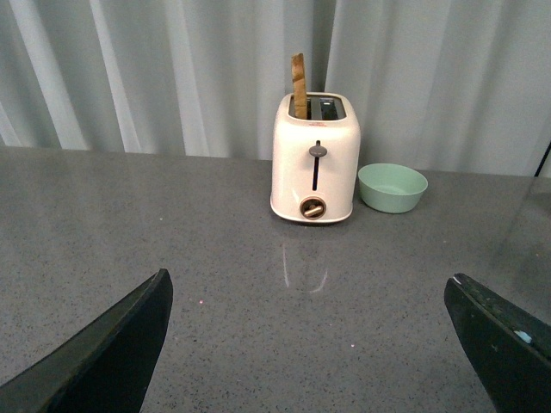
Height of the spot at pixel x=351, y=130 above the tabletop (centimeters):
16
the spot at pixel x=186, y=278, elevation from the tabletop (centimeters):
0
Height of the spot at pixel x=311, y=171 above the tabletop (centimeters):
11
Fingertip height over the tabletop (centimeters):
24
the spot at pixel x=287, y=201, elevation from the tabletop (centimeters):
5
